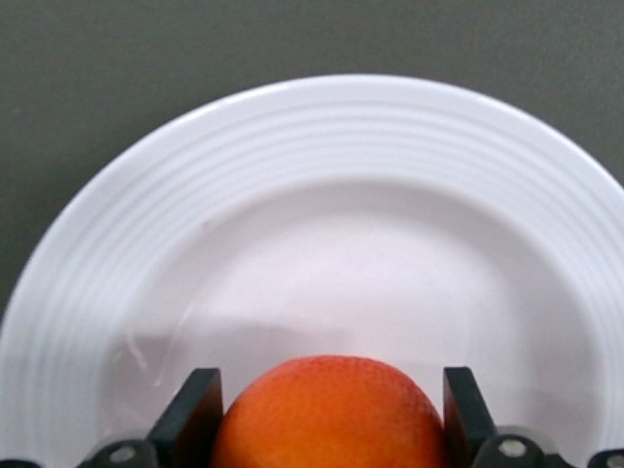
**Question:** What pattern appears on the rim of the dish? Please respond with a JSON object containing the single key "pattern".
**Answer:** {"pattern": "concentric raised rings"}

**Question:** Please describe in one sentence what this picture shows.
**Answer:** The picture shows a round orange fruit between two dark gripper fingers, above a white plate that rests on a dark grey surface.

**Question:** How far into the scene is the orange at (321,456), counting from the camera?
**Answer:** About 5.0 in from the camera.

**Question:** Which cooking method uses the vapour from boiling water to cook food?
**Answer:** Steaming

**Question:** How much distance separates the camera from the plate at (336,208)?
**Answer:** It's 7.5 in away.

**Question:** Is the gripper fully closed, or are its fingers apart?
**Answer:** The gripper is not fully closed, as its fingers are apart on either side of a round orange fruit.

